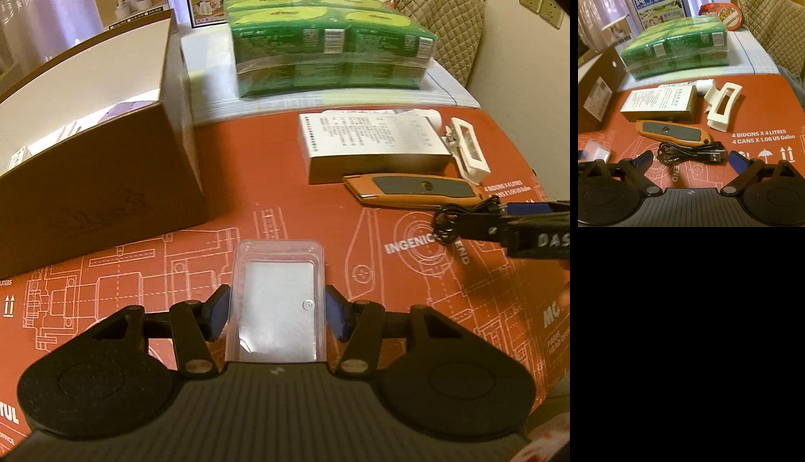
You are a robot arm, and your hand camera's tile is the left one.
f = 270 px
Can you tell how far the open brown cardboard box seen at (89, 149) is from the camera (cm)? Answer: 11.5 cm
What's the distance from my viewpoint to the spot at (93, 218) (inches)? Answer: 6.4 in
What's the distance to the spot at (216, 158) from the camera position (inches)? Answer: 9.9 in
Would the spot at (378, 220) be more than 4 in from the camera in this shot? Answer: yes
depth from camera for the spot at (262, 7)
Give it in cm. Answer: 25.6 cm
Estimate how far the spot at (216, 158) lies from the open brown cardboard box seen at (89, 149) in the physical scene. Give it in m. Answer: 0.146 m
